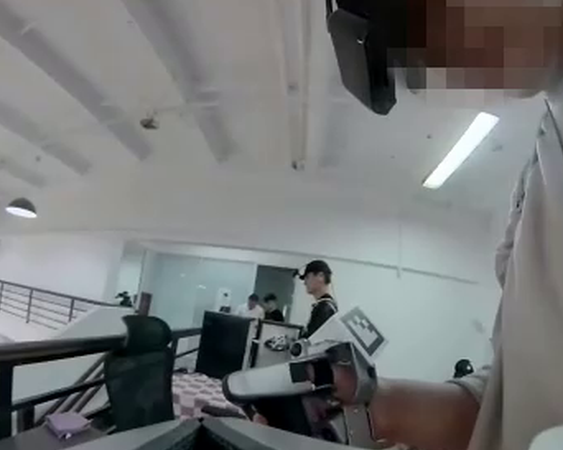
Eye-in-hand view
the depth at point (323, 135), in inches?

130.0 inches

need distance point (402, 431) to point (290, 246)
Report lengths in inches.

130.5 inches

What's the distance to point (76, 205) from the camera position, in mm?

3926 millimetres

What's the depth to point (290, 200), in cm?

377.8 centimetres

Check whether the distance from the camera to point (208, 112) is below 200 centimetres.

no

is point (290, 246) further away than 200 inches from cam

no

